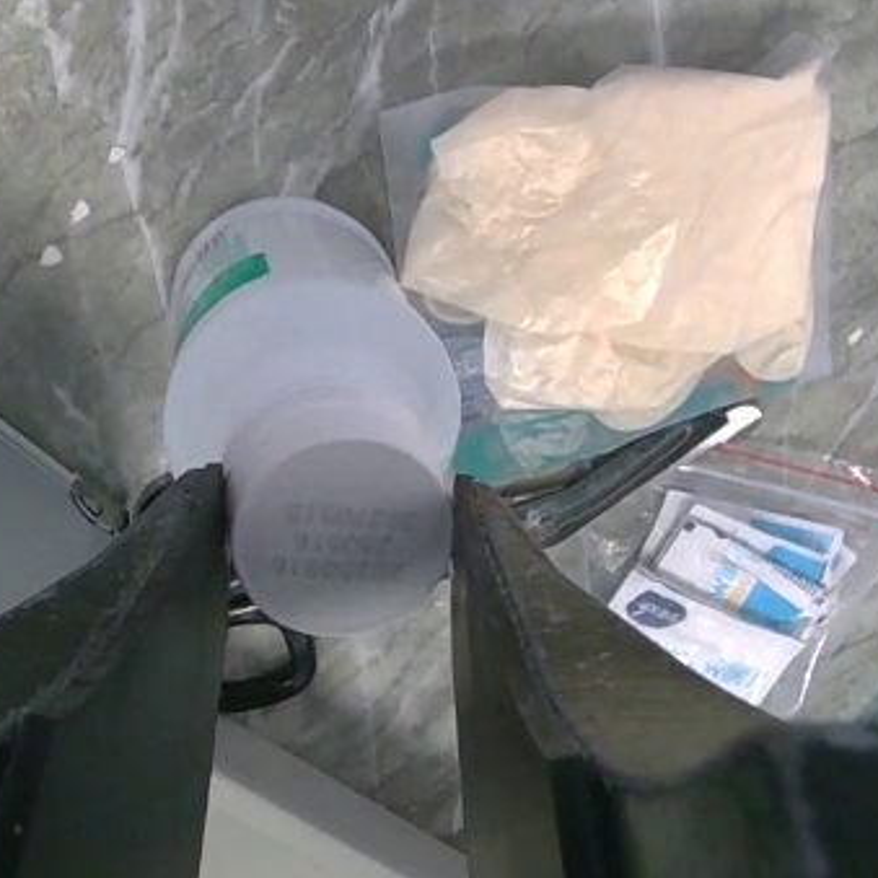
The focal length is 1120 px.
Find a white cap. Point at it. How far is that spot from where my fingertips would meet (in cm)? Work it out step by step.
Where the fingertips would meet: pixel (347, 501), depth: about 14.9 cm
White cap: pixel (337, 480), depth: about 13.7 cm
Forward = object depth - fingertip depth = 13.7 - 14.9 = -1.2 cm
Right of the fingertips: about -0.1 cm
Down from the fingertips: about -0.4 cm
Total distance = sqrt(forward^2 + right^2 + down^2) = sqrt((-1.2)^2 + (-0.1)^2 + (-0.4)^2) = 1.3 cm
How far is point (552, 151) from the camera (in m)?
0.212
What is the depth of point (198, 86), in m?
0.210
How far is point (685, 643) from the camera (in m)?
0.271
